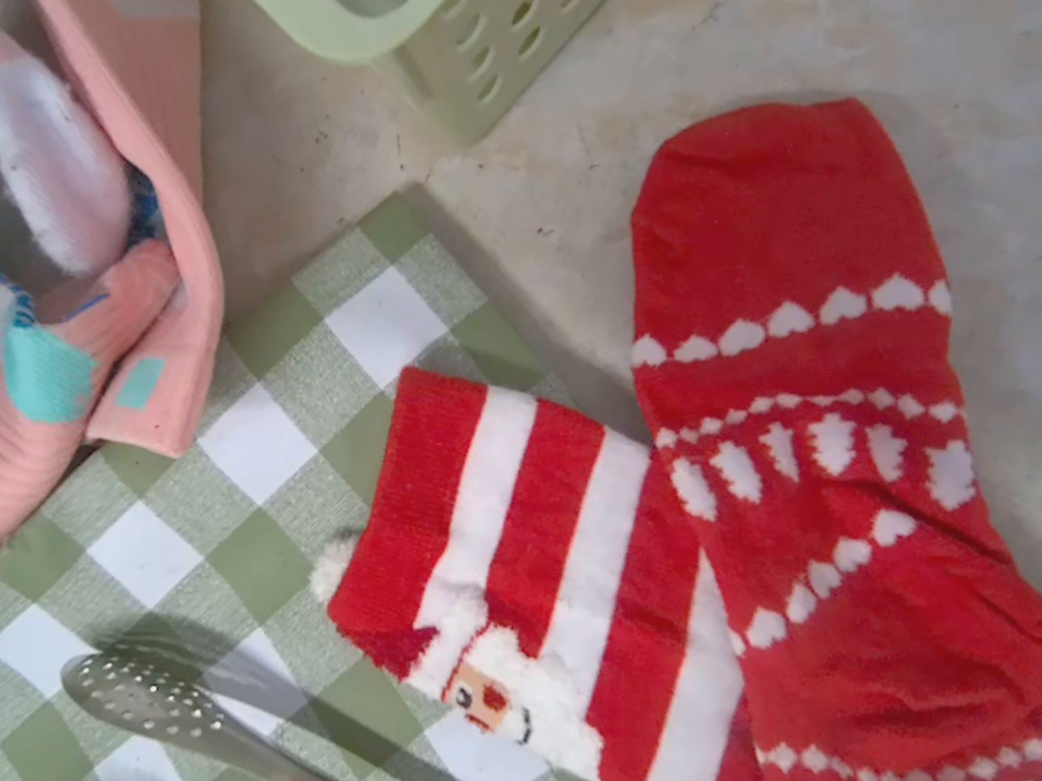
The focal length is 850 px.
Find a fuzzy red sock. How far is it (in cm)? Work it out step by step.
Position in the image: (944, 765)
Edges: (747, 695), (1041, 596)
Apparent size = √((1041 - 747)² + (695 - 596)²) = 310 px
True size ≈ 6.7 cm
Distance from the camera = focal length · true size / apparent size = 850 · 6.7 / 310 = 18.4 cm
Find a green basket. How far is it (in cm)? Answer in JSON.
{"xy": [466, 20], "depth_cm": 17.5}
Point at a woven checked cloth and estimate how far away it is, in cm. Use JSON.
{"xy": [165, 555], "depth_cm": 24.6}
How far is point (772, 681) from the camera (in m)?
0.19
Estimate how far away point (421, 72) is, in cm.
18.0
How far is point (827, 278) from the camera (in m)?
0.20
